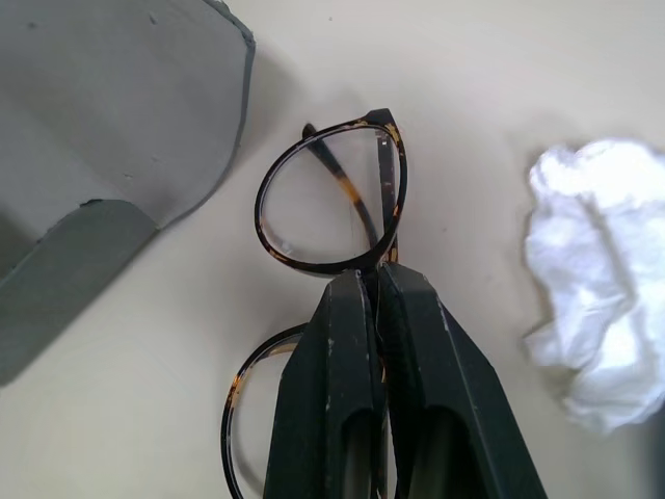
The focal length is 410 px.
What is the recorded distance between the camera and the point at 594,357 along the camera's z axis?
13.1 cm

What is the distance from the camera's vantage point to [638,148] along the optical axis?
0.157 m

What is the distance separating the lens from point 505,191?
0.150m

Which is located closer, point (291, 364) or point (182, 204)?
point (291, 364)

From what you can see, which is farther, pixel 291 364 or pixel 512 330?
pixel 512 330

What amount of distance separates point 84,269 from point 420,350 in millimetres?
100

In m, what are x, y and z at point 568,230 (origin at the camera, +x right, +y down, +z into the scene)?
(0.087, -0.007, 0.147)

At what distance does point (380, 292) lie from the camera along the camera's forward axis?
85 millimetres

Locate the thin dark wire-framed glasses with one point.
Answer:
(333,213)

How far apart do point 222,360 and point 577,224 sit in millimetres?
132

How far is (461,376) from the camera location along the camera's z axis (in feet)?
0.202

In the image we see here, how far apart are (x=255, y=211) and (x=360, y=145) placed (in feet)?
0.145

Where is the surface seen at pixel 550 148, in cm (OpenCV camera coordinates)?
(8.6, -4.0, 15.8)

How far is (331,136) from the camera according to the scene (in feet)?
0.478

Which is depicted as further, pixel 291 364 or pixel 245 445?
pixel 245 445

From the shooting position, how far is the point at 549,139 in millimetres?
162

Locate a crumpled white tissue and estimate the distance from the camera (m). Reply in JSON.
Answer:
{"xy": [599, 269], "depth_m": 0.142}

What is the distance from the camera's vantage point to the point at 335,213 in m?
0.136
